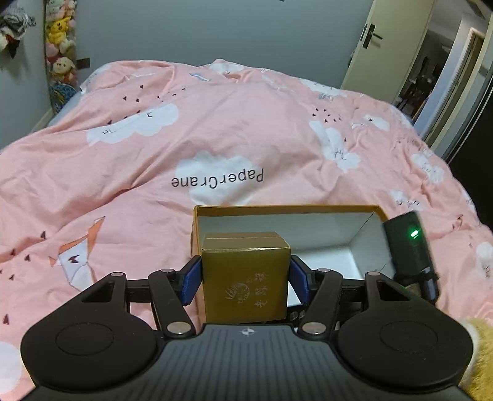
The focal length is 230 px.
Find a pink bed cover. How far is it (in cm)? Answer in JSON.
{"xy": [100, 192], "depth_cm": 32.0}
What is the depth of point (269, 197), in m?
0.427
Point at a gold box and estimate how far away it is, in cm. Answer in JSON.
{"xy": [245, 267], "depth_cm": 13.3}
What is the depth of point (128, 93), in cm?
49.5
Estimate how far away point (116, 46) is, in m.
1.224
